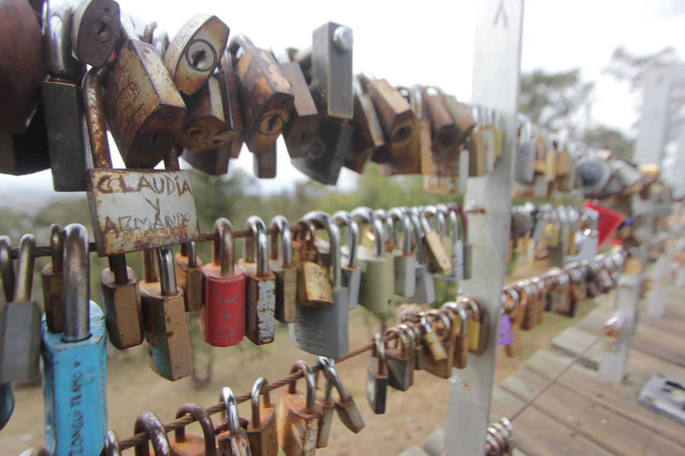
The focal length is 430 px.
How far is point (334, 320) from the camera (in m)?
0.23
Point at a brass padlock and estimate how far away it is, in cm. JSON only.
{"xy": [261, 94], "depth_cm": 18.9}
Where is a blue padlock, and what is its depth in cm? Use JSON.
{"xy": [77, 361], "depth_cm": 15.5}
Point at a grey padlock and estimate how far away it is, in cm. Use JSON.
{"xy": [326, 319], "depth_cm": 23.6}
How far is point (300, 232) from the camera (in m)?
0.26
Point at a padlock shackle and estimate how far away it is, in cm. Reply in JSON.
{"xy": [74, 283], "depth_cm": 16.1}
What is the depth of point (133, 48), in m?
0.16
